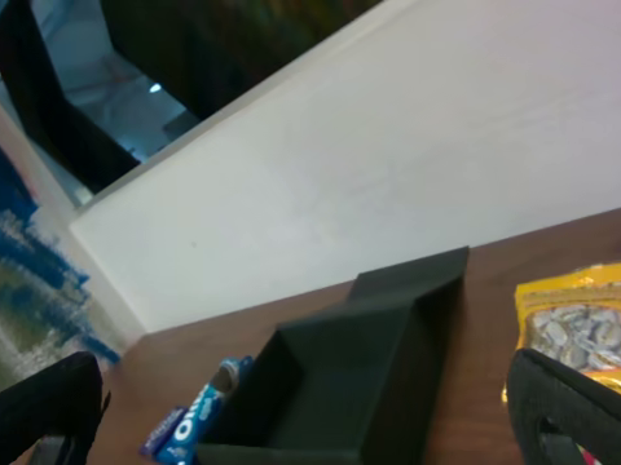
The estimated depth of pixel [250, 171] from the camera is 79.2 centimetres.
The estimated depth of pixel [236, 271] from the camera is 91.5 centimetres.
The estimated depth of pixel [503, 349] from the camera is 42.8 centimetres.
The estimated depth of pixel [96, 368] from the camera is 9.5 centimetres.
The estimated depth of pixel [164, 116] from the camera is 107.6 centimetres.
